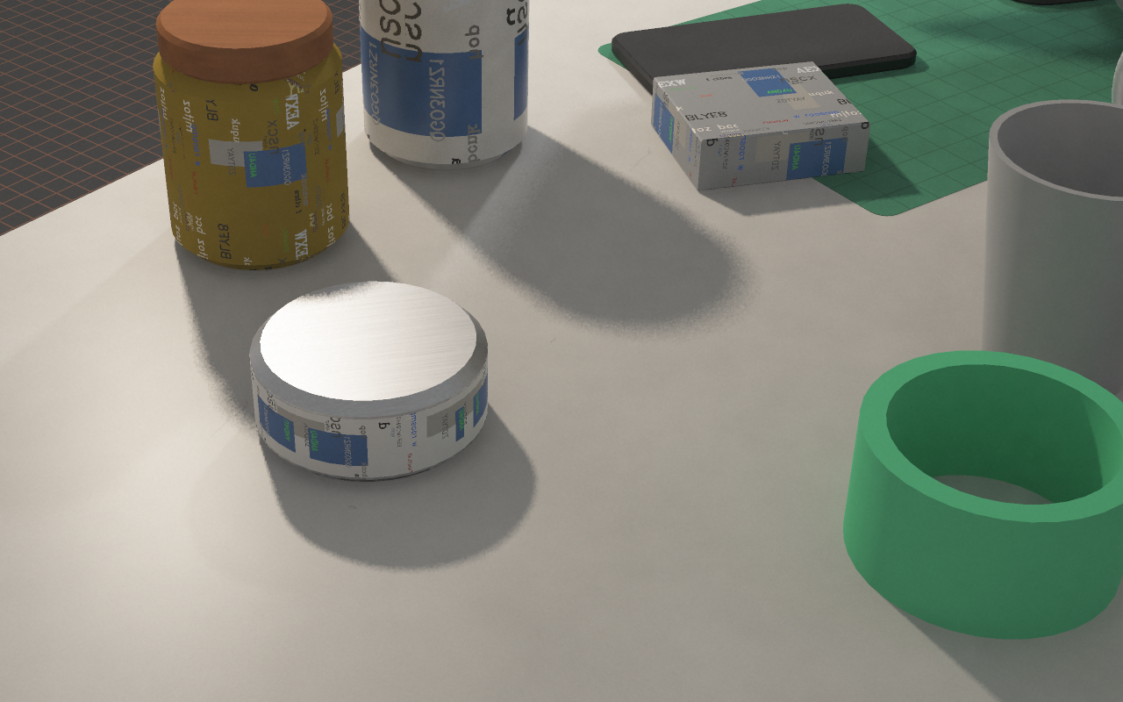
<question>How far is the spot at (208, 132) located from the cup at (1056, 237)?</question>
<answer>32.5 centimetres</answer>
<question>Measure how far the jar at (252, 130) and the spot at (211, 8) are from each other.</question>
<answer>5.7 centimetres</answer>
<question>Any idea how far the phone at (768, 43) is from the box at (758, 125)?</question>
<answer>13.3 centimetres</answer>
<question>In the actual world, the spot at (115, 121) is how far from the spot at (978, 158)?</question>
<answer>202.0 centimetres</answer>
<question>I'm trying to tell which is farther from the camera, the phone at (768, 43) or the spot at (211, 8).</question>
<answer>the phone at (768, 43)</answer>
